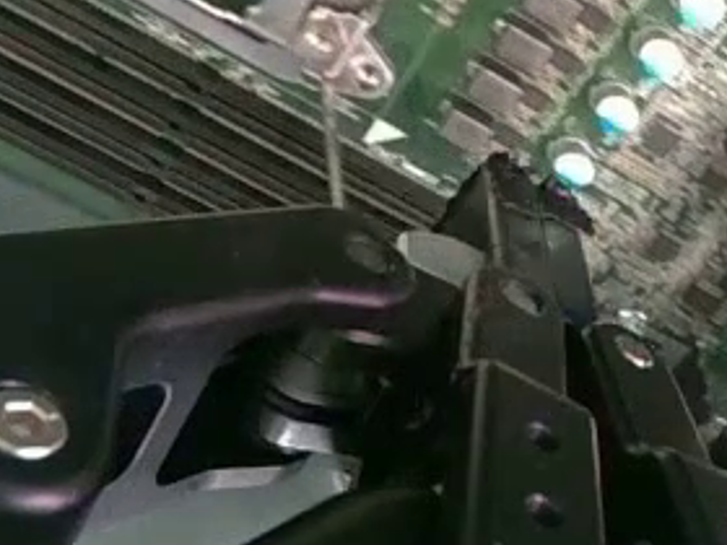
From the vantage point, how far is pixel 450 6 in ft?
0.658

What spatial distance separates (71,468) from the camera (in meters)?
0.070

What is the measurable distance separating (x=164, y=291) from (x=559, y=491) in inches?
1.48

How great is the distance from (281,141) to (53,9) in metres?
0.052

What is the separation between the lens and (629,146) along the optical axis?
0.213 meters

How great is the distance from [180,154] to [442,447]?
0.479ft

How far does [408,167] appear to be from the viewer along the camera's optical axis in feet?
0.727

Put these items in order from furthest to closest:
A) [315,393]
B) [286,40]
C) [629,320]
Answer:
[629,320] → [286,40] → [315,393]

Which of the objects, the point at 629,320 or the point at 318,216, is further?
the point at 629,320

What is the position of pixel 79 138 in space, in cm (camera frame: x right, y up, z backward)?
(-6.1, 2.9, -22.7)

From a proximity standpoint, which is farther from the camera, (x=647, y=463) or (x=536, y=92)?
(x=536, y=92)

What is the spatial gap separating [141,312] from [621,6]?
0.457ft

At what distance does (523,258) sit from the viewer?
133mm

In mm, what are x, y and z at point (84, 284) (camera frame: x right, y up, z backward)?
(-23, -1, -87)

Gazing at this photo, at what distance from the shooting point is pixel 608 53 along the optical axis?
0.662 feet

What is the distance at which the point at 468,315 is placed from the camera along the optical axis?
4.38 inches

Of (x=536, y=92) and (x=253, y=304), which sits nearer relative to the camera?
(x=253, y=304)

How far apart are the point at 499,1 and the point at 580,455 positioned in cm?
12.9

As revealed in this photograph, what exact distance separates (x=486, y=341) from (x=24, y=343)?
0.155ft

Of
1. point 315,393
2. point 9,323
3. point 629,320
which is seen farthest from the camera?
point 629,320

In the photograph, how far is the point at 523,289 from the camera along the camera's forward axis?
0.398 ft

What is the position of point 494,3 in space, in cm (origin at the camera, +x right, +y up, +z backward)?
(2.6, 5.2, -19.9)

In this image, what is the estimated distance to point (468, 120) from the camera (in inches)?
8.15
